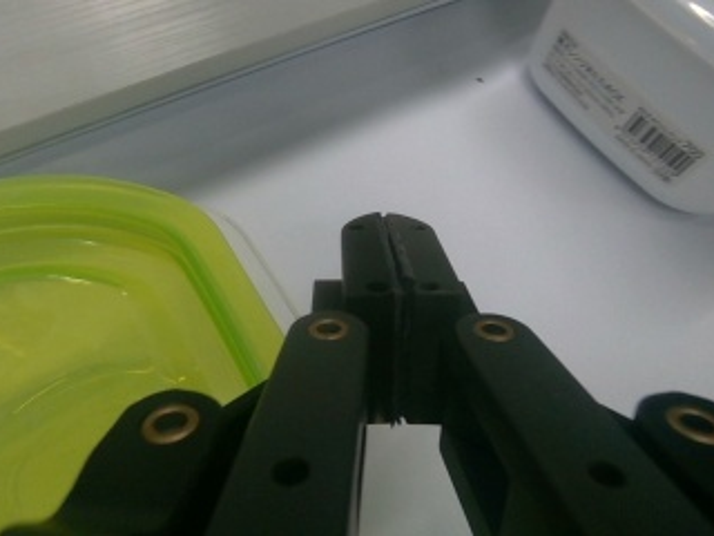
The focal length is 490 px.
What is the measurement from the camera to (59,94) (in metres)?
0.16

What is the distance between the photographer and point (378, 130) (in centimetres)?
19.0

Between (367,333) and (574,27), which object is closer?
(367,333)

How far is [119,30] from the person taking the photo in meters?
0.18

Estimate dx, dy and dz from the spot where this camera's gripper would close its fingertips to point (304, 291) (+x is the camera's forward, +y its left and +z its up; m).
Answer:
(0.043, 0.025, -0.005)

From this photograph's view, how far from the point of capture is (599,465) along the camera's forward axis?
5.2 cm

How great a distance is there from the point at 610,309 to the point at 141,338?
150 mm

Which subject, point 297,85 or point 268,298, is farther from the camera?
point 297,85

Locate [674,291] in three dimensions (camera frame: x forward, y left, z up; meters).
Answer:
(0.173, -0.113, -0.008)

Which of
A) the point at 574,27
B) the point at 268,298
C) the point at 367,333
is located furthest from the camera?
the point at 574,27

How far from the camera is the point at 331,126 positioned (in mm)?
188

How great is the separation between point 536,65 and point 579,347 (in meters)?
0.12

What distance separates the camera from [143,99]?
0.562 feet

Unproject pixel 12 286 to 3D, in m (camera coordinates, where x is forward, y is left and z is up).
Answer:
(0.132, 0.095, -0.005)

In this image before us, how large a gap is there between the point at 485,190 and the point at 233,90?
0.10 m

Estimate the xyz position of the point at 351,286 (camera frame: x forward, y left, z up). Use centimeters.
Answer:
(8.8, 0.1, -0.3)

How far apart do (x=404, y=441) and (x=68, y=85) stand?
0.16m

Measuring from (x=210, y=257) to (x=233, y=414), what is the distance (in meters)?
0.09

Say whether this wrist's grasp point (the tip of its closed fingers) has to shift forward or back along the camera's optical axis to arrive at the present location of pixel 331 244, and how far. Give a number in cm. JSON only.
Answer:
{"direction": "forward", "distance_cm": 5.3}

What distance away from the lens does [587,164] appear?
196 millimetres

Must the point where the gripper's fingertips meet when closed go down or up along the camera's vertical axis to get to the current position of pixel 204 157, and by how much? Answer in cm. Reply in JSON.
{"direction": "up", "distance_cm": 4.2}

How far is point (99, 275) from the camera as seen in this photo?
13.9cm

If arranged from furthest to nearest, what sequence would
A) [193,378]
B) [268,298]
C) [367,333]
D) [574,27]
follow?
[574,27]
[268,298]
[193,378]
[367,333]

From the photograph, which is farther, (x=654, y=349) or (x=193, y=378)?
(x=654, y=349)

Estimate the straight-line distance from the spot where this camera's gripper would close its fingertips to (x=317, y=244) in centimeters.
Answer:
5.7

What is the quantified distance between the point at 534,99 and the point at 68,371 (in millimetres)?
200

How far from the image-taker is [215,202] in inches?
6.54
